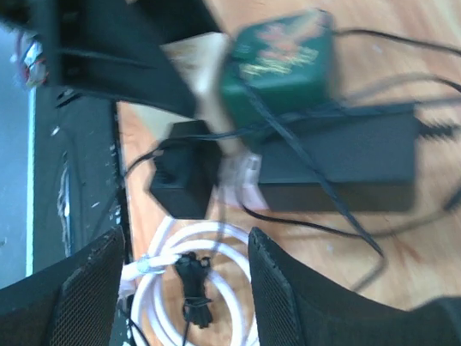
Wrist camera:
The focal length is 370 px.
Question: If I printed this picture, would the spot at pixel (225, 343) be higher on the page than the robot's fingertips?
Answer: no

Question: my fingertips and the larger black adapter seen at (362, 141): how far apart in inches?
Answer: 3.6

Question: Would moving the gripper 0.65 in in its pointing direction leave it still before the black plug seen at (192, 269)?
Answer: yes

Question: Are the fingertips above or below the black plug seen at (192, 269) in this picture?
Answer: above

